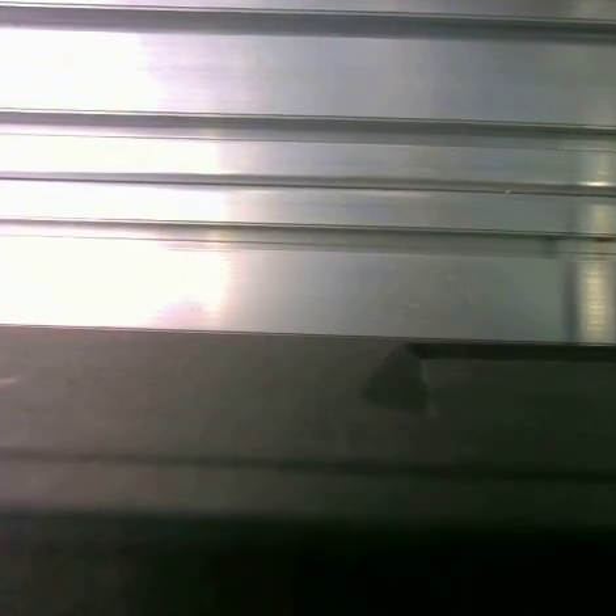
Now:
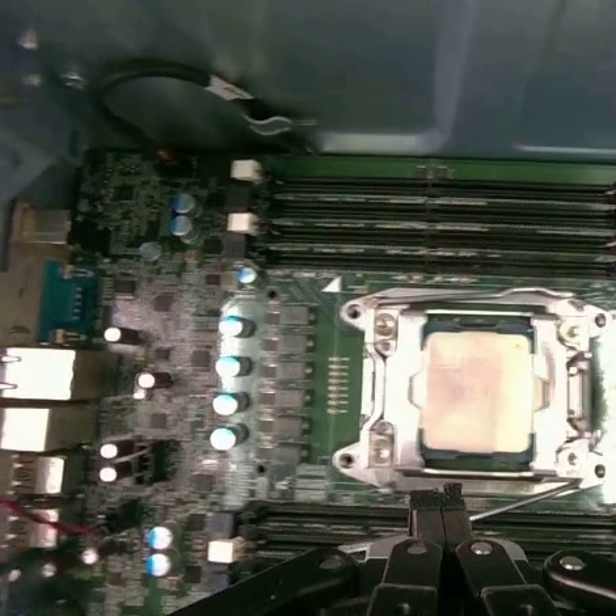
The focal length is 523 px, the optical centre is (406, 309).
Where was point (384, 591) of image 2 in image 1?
on the gripper
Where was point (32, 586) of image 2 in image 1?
out of view
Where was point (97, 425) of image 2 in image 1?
out of view
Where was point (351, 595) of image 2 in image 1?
on the gripper
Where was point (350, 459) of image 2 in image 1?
out of view
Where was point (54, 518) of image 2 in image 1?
out of view
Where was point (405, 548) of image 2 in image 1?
on the gripper
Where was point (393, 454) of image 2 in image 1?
out of view
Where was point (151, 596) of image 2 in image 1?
out of view
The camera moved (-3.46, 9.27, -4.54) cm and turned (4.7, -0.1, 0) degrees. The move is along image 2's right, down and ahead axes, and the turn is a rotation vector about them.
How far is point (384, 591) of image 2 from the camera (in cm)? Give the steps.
Match in image 1: it moves with the camera, so can't triangulate
Estimated depth ≈ 8.8 cm
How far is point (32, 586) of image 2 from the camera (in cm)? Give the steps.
Match in image 1: out of view, so can't triangulate
Estimated depth ≈ 18.1 cm
